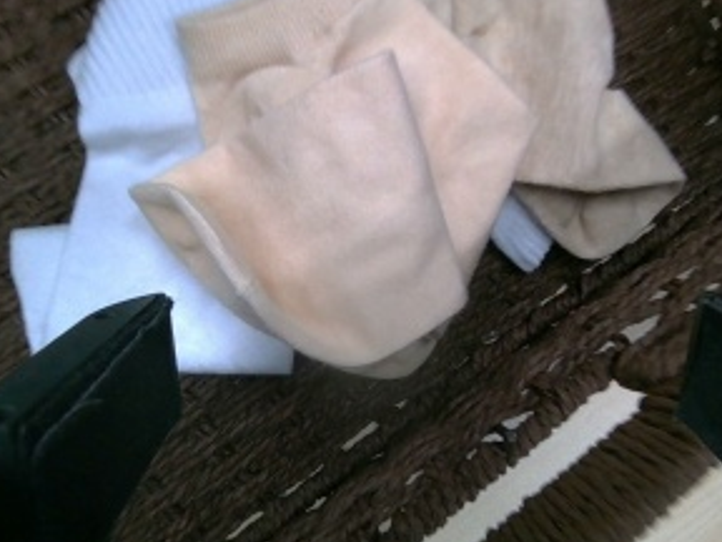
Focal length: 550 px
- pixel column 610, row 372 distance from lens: 160 millimeters
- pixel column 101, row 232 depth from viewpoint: 180 millimeters
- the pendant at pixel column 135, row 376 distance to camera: not in the image
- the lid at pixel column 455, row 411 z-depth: can't see any lid
